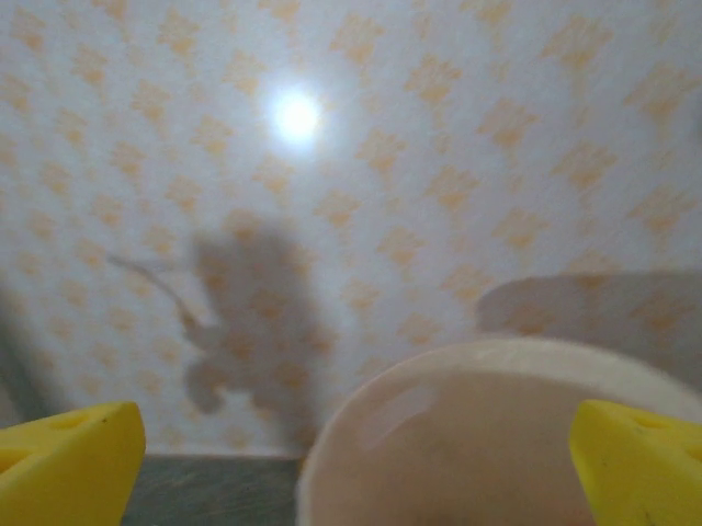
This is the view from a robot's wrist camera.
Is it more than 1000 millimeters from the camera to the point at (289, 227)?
No
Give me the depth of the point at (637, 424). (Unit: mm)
78 millimeters
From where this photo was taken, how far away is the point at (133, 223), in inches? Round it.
25 inches
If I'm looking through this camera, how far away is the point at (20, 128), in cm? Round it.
63 centimeters
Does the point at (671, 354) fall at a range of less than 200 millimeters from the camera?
No
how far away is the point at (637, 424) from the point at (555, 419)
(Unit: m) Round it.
0.32 meters
